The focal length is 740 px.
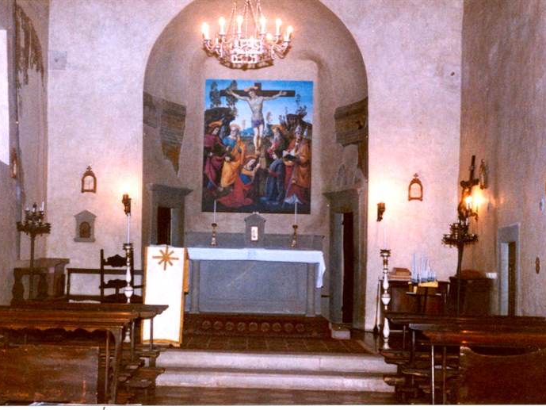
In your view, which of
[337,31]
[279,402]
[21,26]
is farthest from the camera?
[337,31]

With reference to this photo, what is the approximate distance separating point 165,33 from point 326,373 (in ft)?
22.1

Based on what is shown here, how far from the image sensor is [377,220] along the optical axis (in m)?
12.3

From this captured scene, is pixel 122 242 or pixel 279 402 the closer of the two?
pixel 279 402

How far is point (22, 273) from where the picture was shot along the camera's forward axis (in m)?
10.4

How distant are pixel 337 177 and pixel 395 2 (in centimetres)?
339

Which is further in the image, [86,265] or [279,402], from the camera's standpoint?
[86,265]

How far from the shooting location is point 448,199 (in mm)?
12379

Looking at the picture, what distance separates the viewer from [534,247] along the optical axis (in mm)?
8599

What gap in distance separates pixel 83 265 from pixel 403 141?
5737mm

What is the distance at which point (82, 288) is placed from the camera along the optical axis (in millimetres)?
12433

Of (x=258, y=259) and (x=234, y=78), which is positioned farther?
(x=234, y=78)

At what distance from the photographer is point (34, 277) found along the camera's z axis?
11546 millimetres

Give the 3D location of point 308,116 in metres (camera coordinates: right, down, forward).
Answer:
(0.71, -1.76, 14.83)

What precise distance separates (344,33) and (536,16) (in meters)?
4.58

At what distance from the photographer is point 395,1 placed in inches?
487

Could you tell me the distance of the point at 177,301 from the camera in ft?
29.3

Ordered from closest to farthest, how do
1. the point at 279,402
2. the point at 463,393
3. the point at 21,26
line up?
1. the point at 463,393
2. the point at 279,402
3. the point at 21,26

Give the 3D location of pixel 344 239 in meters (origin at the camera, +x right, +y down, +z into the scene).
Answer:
(1.34, 0.64, 14.03)

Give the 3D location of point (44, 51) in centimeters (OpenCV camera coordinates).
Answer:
(-378, -253, 1221)

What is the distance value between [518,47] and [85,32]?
701 cm

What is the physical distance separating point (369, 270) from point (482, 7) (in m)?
4.45

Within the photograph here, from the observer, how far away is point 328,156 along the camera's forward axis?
571 inches
